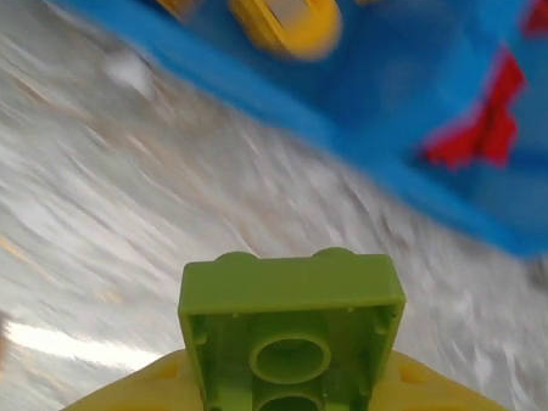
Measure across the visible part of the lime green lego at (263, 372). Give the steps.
Real span: about 2.9 cm
Edge pixels: (194, 372), (382, 372)
Span in pixels = 382 - 194 = 188 px
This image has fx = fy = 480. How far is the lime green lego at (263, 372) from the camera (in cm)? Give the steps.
Depth = focal length * real span / span in pixels = 480 * 2.9 / 188 = 7.4 cm
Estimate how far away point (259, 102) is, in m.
0.231
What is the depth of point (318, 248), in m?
0.322
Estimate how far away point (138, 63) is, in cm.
25.7
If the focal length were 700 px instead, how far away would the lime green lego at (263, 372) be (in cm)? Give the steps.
Depth = focal length * real span / span in pixels = 700 * 2.9 / 188 = 10.8 cm
